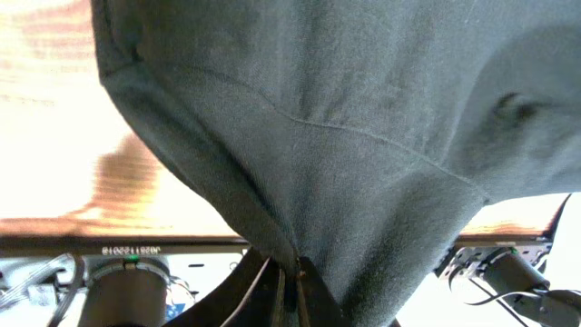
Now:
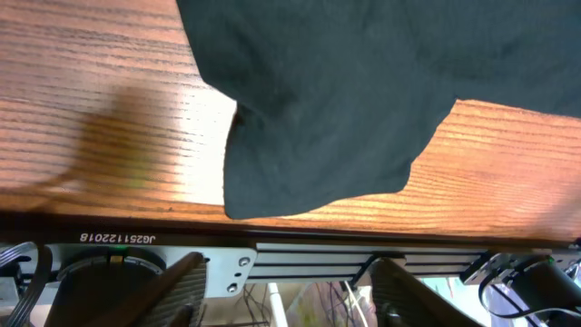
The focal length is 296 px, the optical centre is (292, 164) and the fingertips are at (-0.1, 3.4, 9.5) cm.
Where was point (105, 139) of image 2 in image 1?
[118, 173]
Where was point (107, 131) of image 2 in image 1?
[119, 167]
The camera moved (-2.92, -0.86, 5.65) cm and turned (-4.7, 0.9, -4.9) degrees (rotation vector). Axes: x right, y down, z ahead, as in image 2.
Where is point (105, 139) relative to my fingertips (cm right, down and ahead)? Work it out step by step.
In image 1: (118, 173)
Lens distortion: small
Without the rotation = (118, 173) rotated by (4.7, -0.9, 4.9) degrees = (112, 133)
Shift in x = 112 - 105 = 7 px, too small to triangulate
Depth by eye: about 17.7 cm
Right of the camera = (x - centre x) * depth / focal length = (105 - 292) * 17.7 / 296 = -11.2 cm
Down from the camera = (y - centre y) * depth / focal length = (139 - 164) * 17.7 / 296 = -1.5 cm
Offset = (right, down, depth) - fingertips = (-11.2, -1.5, 17.7) - (-0.1, 3.4, 9.5) = (-11.1, -4.9, 8.2) cm
Would the fingertips close on that exact spot? no
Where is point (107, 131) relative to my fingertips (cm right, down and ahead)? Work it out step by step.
In image 1: (119, 167)
Lens distortion: small
Without the rotation = (119, 167) rotated by (4.7, -0.9, 4.9) degrees = (113, 127)
Shift in x = 113 - 107 = 6 px, too small to triangulate
Depth by eye: about 17.4 cm
Right of the camera = (x - centre x) * depth / focal length = (107 - 292) * 17.4 / 296 = -10.9 cm
Down from the camera = (y - centre y) * depth / focal length = (131 - 164) * 17.4 / 296 = -1.9 cm
Offset = (right, down, depth) - fingertips = (-10.9, -1.9, 17.4) - (-0.1, 3.4, 9.5) = (-10.8, -5.3, 7.9) cm
Would the fingertips close on that exact spot? no
